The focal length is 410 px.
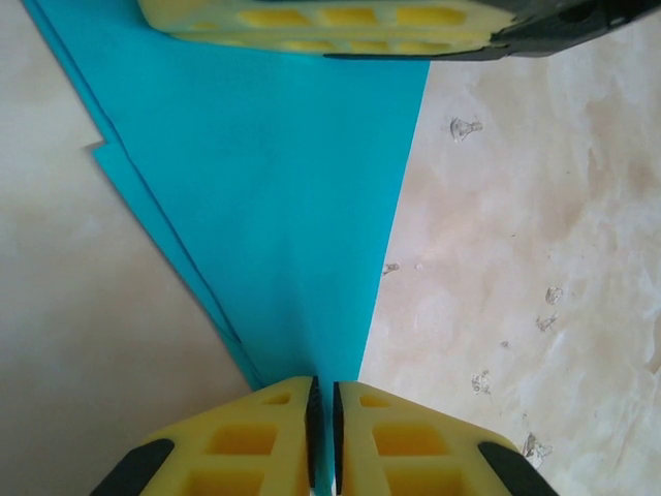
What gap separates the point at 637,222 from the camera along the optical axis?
0.591 feet

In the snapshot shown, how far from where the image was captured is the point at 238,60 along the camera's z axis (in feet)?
0.280

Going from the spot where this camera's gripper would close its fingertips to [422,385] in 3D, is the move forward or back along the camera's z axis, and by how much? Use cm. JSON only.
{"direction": "forward", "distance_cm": 2.1}

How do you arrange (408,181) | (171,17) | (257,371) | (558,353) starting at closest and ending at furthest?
(171,17), (257,371), (408,181), (558,353)

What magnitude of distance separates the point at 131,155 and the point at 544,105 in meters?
0.138

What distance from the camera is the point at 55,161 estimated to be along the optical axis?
0.232 feet

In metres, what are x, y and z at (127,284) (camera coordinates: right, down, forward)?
(-0.037, 0.006, 0.077)

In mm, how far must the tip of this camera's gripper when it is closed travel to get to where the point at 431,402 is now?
39

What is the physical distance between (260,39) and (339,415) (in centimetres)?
7.5

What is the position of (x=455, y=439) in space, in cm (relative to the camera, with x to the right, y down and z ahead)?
(2.1, 3.0, 6.4)

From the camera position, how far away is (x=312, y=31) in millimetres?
69

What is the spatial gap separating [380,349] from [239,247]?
4.7cm

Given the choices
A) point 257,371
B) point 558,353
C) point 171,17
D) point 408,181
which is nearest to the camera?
point 171,17

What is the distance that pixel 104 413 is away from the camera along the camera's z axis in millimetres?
75

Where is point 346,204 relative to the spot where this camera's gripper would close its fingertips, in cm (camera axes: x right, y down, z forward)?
(0.5, -4.6, 0.6)

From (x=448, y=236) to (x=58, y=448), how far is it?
10.5 centimetres

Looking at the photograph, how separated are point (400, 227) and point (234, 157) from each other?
48mm

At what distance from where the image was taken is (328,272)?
0.098 m

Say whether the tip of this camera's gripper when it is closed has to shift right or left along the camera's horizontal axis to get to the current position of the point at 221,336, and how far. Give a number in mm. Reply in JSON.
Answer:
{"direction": "left", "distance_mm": 22}

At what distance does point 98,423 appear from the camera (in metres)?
0.074

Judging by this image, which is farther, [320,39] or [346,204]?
[346,204]

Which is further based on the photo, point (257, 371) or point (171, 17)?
point (257, 371)

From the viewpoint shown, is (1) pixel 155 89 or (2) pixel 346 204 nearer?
(1) pixel 155 89

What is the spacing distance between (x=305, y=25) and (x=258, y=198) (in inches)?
1.43

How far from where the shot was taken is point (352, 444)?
6.3 cm

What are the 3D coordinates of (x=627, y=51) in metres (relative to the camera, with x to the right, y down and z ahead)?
(0.131, -0.087, 0.174)

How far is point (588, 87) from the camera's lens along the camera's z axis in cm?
15.8
